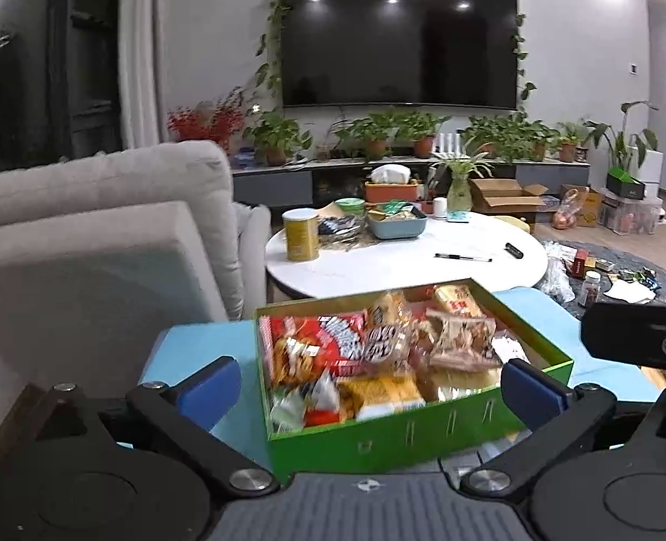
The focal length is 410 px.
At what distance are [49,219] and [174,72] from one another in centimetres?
215.1

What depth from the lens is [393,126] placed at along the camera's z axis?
233.9 centimetres

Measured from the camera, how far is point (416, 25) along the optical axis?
218.8 cm

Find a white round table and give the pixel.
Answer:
(423,272)

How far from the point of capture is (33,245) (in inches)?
17.73

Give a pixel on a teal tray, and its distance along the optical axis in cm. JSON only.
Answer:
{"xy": [396, 225], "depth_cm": 109.1}

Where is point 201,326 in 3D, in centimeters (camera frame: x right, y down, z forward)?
(-18.3, 7.7, 54.4)

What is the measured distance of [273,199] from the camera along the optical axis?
2.38 m

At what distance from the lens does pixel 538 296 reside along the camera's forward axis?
57.3 cm

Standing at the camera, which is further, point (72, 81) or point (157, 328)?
point (72, 81)

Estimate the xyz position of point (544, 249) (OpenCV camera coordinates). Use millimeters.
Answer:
(574, -57, 1004)

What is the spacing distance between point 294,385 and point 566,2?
3256mm

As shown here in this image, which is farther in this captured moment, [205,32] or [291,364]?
[205,32]

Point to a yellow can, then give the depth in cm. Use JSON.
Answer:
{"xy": [300, 234], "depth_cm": 97.8}

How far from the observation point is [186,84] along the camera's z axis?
2.23m

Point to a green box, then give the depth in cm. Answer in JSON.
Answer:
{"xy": [396, 437], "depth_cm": 29.6}

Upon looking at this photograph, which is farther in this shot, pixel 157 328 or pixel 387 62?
pixel 387 62

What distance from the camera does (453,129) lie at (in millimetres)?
2484

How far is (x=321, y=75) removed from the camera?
228.9cm

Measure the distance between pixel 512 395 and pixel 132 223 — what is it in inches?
19.20

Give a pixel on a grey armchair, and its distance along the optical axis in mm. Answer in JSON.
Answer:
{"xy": [86, 240], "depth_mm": 458}

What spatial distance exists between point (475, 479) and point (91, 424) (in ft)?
0.26
